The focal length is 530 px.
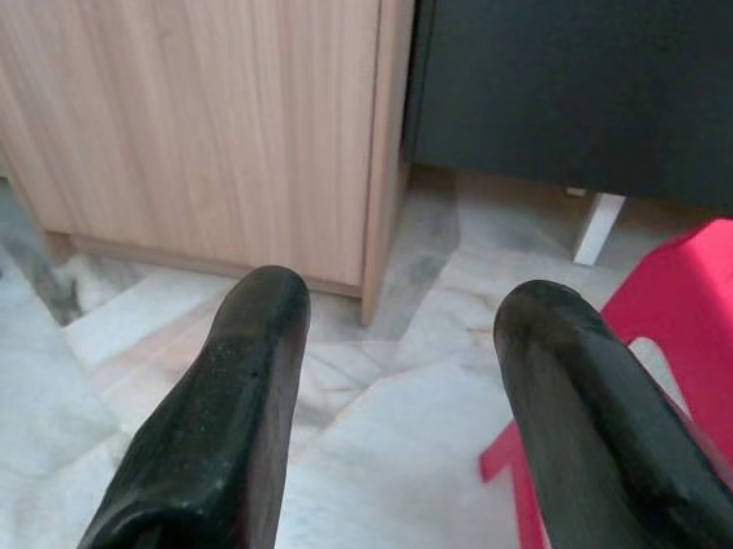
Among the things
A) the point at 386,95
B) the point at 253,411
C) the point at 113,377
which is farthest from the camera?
the point at 113,377

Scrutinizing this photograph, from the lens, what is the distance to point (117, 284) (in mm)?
902

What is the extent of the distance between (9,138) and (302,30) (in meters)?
0.479

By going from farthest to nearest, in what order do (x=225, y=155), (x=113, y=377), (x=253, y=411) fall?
1. (x=113, y=377)
2. (x=225, y=155)
3. (x=253, y=411)

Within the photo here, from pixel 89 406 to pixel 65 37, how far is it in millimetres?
479

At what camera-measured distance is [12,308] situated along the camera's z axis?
2.795ft

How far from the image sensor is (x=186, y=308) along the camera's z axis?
0.870 metres

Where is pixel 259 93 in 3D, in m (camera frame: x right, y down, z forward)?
(-0.125, -0.212, 0.620)

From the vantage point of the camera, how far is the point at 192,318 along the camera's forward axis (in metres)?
0.856

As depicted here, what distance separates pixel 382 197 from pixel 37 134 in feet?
1.598

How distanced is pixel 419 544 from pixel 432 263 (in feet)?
1.681

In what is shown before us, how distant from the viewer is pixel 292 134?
2.127 ft

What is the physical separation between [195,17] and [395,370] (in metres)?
0.537

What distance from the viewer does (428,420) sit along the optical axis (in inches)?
29.34

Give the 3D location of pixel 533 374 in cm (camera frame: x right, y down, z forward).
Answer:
(2.8, 1.7, 8.8)

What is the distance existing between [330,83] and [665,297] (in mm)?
410

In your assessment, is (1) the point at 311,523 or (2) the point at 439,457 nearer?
(1) the point at 311,523

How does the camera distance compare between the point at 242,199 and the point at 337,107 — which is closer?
the point at 337,107

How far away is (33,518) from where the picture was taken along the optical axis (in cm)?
62.0

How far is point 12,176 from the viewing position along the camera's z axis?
790 mm

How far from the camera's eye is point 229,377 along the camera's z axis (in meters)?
0.065

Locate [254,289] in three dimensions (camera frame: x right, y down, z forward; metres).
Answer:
(-0.020, 0.003, 0.093)

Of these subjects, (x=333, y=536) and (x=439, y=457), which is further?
(x=439, y=457)
